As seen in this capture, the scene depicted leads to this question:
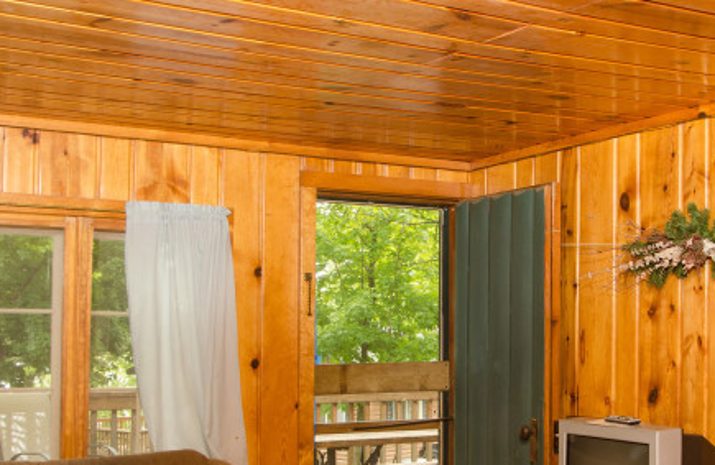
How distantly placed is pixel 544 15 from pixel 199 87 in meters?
1.42

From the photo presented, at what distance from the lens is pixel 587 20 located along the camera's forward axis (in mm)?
2894

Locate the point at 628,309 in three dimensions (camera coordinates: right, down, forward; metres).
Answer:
(1.06, 0.30, 4.24)

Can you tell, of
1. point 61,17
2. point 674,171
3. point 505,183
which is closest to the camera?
point 61,17

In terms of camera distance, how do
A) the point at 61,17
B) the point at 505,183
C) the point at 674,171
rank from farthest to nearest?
the point at 505,183
the point at 674,171
the point at 61,17

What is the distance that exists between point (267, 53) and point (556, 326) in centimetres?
179

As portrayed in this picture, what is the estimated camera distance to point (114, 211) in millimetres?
4574

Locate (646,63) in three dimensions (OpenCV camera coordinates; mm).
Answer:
(873, -513, 3308)

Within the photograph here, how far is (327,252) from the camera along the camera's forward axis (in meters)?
9.48

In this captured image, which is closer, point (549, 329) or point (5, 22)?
point (5, 22)

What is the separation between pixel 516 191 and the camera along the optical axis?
470 centimetres

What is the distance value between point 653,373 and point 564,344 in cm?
59

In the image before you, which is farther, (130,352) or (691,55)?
(130,352)

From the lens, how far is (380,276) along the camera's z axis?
942 cm

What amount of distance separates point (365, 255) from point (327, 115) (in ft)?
17.2

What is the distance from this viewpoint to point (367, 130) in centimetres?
456

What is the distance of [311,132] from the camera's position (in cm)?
462

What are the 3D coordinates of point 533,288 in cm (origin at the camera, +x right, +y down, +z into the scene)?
(73, 23, 455)

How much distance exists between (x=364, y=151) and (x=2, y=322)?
5.51 ft

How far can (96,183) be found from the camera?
457cm

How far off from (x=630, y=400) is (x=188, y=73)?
6.73 feet

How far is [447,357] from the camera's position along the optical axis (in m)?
5.29
